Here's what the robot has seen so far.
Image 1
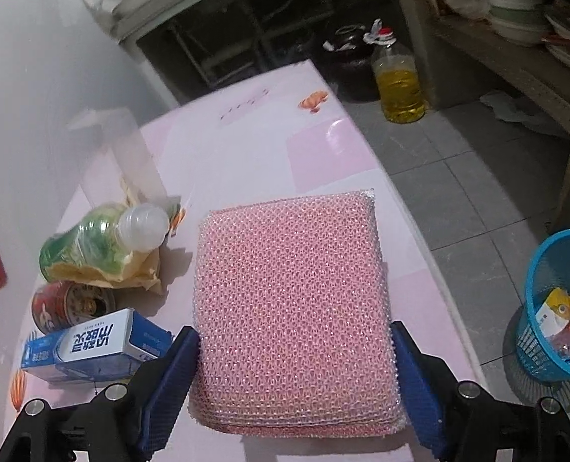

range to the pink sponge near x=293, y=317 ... 11 centimeters
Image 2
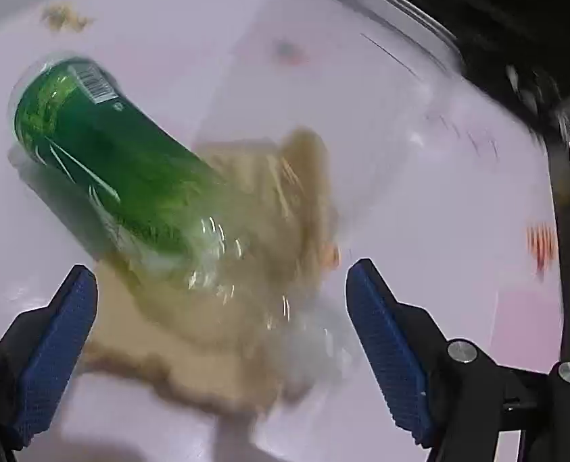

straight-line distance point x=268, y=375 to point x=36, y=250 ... 15 centimeters
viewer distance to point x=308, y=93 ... 37 centimeters
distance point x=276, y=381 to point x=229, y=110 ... 22 centimeters
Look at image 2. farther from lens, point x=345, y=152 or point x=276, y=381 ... point x=345, y=152
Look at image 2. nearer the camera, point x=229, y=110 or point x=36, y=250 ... point x=36, y=250
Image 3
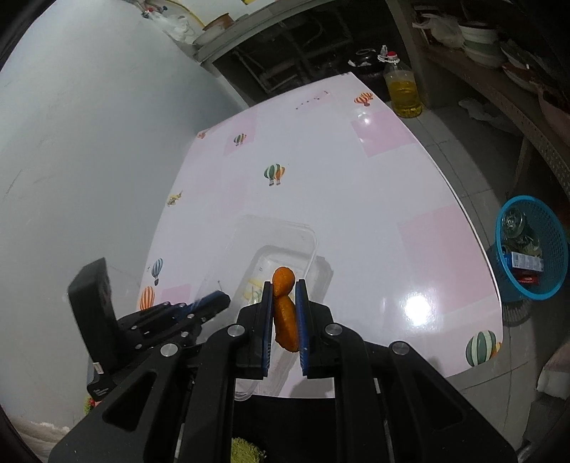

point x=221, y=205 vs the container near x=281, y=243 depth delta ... 12 centimeters
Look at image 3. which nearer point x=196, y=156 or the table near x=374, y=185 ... the table near x=374, y=185
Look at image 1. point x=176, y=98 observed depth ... 120 centimeters
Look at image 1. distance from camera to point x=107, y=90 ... 84 centimeters
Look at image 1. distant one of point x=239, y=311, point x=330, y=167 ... point x=330, y=167
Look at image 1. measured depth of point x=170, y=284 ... 26 centimeters
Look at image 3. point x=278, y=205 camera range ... 30 centimeters
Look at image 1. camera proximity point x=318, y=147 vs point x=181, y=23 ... point x=318, y=147
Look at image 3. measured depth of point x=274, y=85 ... 140 centimeters
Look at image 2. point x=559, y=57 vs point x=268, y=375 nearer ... point x=268, y=375
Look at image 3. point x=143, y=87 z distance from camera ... 53 centimeters
